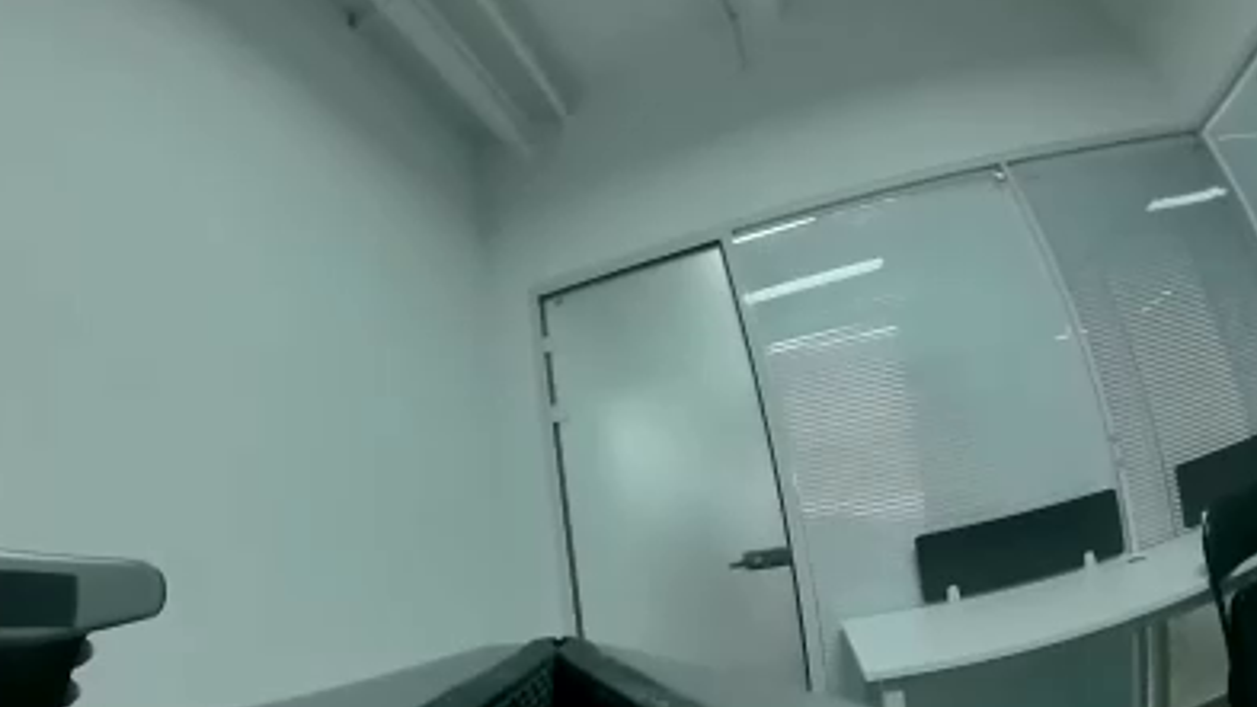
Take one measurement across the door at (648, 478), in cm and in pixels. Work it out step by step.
True size ≈ 88.7 cm
Opposite edges: (562, 491), (771, 461)
Size in pixels = √((771 − 562)² + (491 − 461)²) = 211 px
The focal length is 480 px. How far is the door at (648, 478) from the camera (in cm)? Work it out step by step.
Depth = focal length × true size ÷ size in pixels = 480 × 88.7 ÷ 211 = 201.8 cm
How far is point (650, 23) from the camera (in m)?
2.221
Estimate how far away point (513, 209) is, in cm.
256.0
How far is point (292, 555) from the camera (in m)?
1.159
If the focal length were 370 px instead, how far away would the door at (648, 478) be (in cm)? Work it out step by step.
Depth = focal length × true size ÷ size in pixels = 370 × 88.7 ÷ 211 = 155.5 cm
